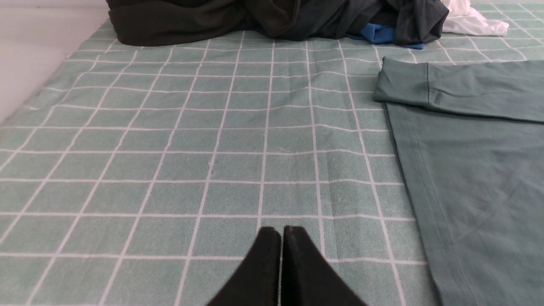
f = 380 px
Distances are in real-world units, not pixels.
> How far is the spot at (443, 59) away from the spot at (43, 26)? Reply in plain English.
Roughly 25.8 in in a straight line.
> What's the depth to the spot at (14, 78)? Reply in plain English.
Around 20.6 in.
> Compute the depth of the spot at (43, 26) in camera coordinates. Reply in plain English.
26.5 in or so.
